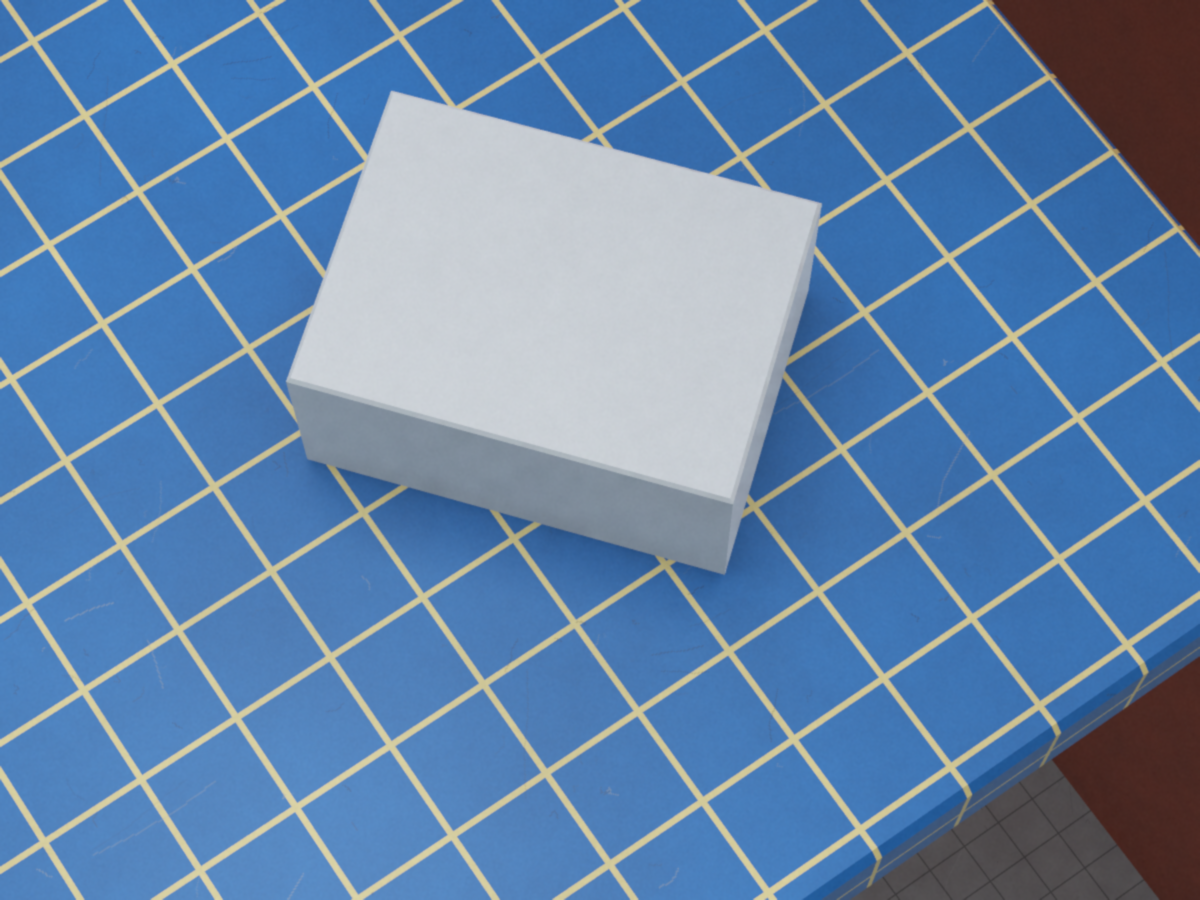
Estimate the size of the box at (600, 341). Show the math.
Real span ≈ 9.7 cm
Endpoints: (328, 266), (778, 390)
Span in the image = √((778 − 328)² + (390 − 266)²) = 467 px
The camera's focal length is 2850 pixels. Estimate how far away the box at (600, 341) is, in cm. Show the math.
Depth = focal length × real span / span in the image = 2850 × 9.7 / 467 = 59.2 cm
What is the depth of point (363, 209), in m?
0.591
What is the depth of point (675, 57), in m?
0.655
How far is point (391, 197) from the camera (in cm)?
59.2
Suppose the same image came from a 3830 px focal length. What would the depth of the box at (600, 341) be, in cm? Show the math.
Depth = focal length × real span / span in the image = 3830 × 9.7 / 467 = 79.6 cm
